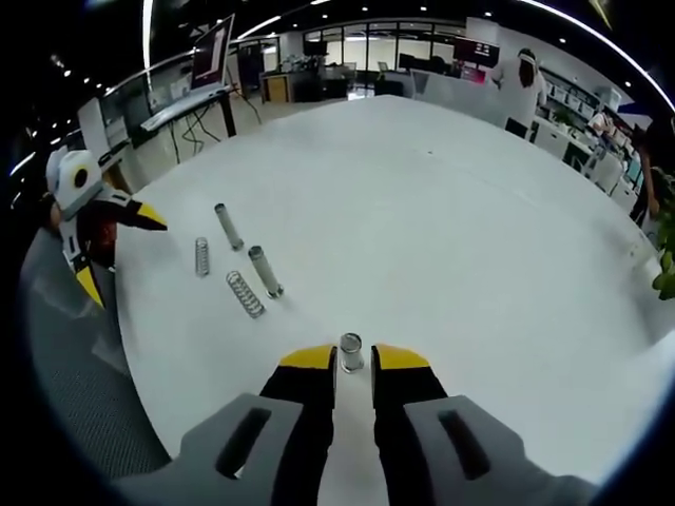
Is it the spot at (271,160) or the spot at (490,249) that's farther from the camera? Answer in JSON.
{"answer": "spot at (271,160)"}
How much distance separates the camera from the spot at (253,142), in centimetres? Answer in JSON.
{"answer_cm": 47.5}
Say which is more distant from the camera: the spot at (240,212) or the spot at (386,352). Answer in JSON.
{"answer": "spot at (240,212)"}
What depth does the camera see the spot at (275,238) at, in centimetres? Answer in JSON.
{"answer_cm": 24.7}
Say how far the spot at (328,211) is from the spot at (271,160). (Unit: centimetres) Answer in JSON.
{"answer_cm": 20.9}
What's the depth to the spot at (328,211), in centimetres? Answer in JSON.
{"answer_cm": 27.6}
